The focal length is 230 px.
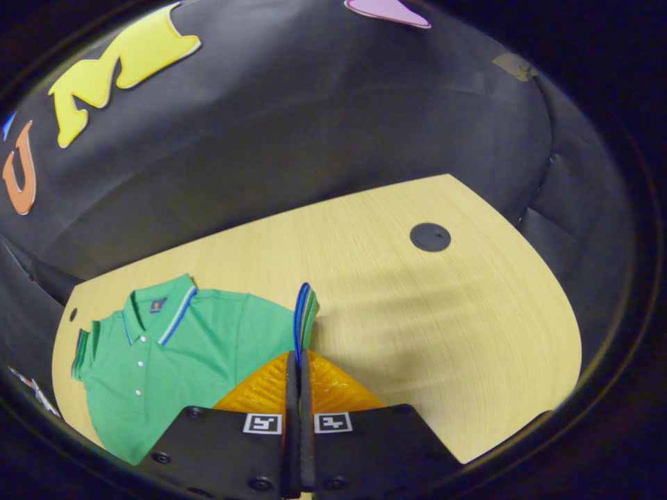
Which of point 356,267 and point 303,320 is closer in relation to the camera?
point 303,320

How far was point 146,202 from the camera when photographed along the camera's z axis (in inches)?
11.10

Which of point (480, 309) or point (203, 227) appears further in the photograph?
point (203, 227)

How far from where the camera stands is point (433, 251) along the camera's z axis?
0.259 meters

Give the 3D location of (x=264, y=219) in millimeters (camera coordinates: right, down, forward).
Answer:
(-124, -65, 387)

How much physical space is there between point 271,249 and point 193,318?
159 mm

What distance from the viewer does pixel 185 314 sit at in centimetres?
24.3

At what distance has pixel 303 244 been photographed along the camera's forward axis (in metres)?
0.315

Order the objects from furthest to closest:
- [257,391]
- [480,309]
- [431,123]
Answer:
[431,123]
[480,309]
[257,391]

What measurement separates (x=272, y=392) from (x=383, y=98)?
0.388 meters

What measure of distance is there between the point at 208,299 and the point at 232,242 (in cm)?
13.3

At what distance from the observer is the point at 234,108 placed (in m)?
0.220

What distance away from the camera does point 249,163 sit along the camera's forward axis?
11.69 inches

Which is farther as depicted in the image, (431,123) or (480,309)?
(431,123)

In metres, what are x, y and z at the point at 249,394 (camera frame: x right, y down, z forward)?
(-0.035, 0.076, 0.077)

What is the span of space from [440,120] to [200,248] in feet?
1.662

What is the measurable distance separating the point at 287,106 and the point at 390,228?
24.0 cm

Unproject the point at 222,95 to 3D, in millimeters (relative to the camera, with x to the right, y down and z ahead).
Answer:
(-132, -238, 198)

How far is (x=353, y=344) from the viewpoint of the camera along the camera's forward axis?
192 mm

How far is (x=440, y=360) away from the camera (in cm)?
16.1

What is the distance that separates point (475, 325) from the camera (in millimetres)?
177

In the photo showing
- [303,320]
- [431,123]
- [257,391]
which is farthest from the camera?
[431,123]

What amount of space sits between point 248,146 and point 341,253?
0.220 metres
